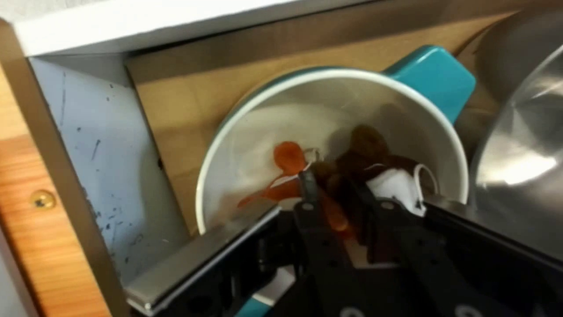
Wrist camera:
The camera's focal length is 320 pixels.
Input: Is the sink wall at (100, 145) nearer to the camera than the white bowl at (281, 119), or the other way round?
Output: sink wall
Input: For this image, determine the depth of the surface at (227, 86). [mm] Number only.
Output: 186
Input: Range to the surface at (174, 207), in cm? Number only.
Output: 21.1
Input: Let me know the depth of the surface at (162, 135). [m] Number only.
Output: 0.194
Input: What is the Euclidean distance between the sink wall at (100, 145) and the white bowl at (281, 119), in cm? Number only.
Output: 8.9
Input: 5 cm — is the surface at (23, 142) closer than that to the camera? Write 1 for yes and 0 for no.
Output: 0
